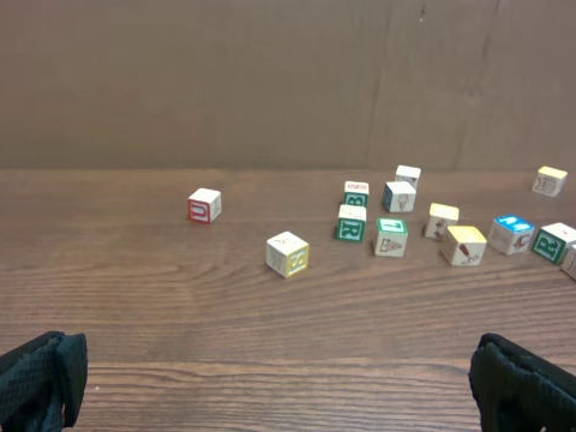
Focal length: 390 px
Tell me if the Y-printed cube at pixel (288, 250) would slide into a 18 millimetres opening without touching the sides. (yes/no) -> No.
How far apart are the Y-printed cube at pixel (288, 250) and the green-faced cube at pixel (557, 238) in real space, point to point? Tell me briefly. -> Approximately 283 millimetres.
